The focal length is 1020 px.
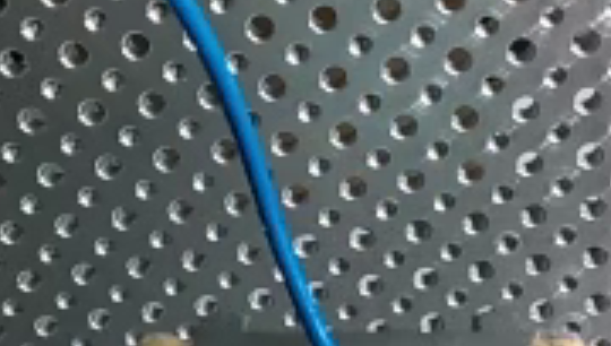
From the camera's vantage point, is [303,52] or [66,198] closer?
[303,52]

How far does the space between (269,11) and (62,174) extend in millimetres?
92

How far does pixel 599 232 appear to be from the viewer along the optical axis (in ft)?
1.15

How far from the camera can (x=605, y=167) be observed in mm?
339

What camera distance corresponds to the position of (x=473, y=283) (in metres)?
0.36

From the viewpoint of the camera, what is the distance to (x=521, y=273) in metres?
0.36

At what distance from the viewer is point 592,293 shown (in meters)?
0.36

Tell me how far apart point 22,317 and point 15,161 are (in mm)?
63

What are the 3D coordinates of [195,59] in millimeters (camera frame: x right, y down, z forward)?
(-35, -36, 328)

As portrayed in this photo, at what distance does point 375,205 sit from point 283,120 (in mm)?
44

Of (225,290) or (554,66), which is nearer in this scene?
(554,66)

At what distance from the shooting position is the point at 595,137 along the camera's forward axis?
33.4cm

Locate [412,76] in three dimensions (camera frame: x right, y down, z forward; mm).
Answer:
(34, -31, 327)

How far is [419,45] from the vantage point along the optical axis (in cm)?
32.3

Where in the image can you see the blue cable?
(225, 83)

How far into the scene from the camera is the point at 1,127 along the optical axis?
1.116ft

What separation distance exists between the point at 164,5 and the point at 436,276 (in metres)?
0.13

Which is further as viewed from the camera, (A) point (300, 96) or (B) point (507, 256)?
(B) point (507, 256)
